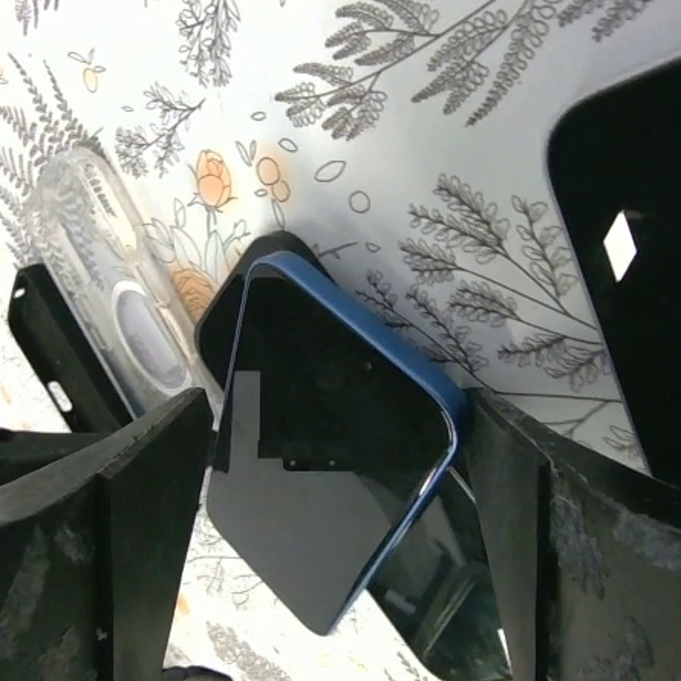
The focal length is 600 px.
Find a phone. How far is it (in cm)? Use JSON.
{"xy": [342, 430], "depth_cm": 15.9}
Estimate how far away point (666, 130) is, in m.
0.090
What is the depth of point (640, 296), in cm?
10.4
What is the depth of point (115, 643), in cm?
8.8
